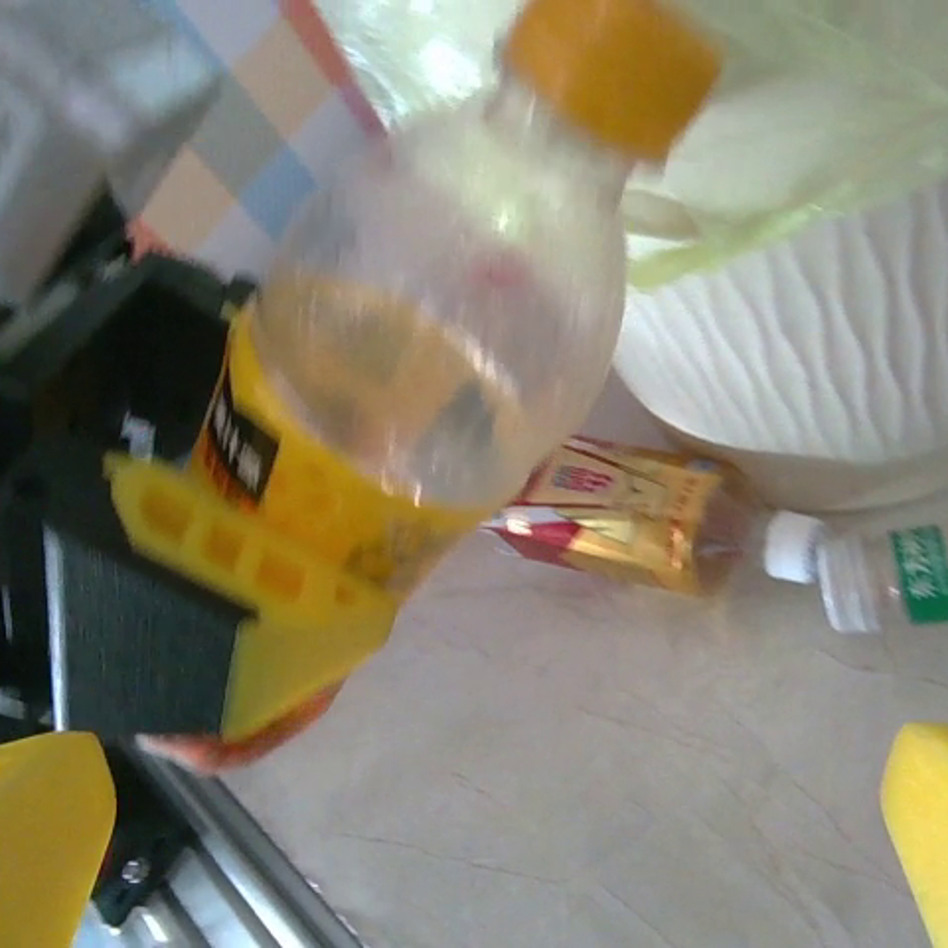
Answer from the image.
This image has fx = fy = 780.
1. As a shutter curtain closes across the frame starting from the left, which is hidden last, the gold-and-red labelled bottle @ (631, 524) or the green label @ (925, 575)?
the green label
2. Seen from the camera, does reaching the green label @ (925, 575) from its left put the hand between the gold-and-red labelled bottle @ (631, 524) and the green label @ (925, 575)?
yes
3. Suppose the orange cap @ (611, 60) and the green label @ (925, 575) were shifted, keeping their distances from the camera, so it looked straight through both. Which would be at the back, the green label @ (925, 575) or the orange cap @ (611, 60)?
the green label
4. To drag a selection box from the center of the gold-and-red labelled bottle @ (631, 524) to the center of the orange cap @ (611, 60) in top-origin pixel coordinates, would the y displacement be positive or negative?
negative
